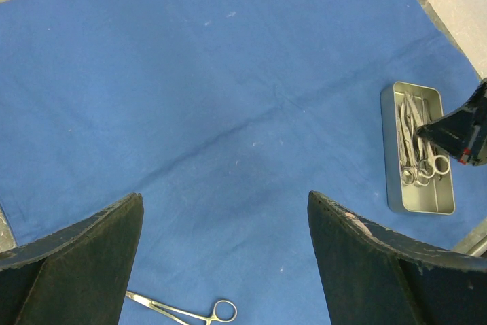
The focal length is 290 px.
Q1. Left or right of the claw is the small rectangular steel tray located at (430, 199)? Tell me briefly.
A1. Right, as far as I can tell.

Q2. Need the left-right offset of the scissors located at (156, 306) wrt the fingertips. Use mm. Tell me briefly.
A2. 79 mm to the left, approximately.

Q3. If we only count the gripper's forward direction, how far is the cloth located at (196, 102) from the fingertips, in mm? Tell me briefly.
A3. Roughly 236 mm.

Q4. In gripper-forward terms, how far away is the small rectangular steel tray from the tips, in mm? Tell me briefly.
A4. 151 mm along the approach axis.

Q5. How far do I need to slide sideways to line up with the cloth, in mm? Tell me briefly.
A5. It comes to 39 mm to the left.

